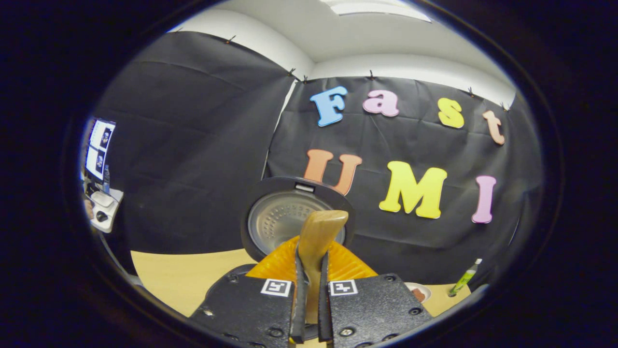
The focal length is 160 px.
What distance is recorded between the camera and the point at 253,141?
0.878m

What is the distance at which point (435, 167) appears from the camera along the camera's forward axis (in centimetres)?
60.8

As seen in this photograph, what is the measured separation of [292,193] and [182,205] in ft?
2.497

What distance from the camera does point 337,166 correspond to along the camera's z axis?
0.831 metres

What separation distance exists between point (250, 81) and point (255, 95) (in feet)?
0.396

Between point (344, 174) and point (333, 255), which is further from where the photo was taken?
point (344, 174)

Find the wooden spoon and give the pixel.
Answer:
(316, 237)

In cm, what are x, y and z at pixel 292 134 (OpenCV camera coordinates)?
(-10.2, -31.5, 95.0)

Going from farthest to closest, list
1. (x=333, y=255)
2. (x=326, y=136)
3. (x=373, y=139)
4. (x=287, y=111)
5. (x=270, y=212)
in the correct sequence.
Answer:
(x=287, y=111), (x=326, y=136), (x=373, y=139), (x=270, y=212), (x=333, y=255)

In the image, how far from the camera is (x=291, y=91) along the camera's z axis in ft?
3.331

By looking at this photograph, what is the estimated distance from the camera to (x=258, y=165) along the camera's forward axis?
92.9cm

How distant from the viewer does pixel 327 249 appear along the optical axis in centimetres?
10.5

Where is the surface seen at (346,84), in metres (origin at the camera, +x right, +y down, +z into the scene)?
(0.269, -0.744, 0.884)

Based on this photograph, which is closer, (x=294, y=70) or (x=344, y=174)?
(x=344, y=174)

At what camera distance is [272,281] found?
0.211 feet

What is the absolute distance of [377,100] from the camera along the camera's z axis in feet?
2.566

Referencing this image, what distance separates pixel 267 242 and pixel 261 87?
0.998 m

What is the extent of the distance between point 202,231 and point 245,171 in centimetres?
50.4
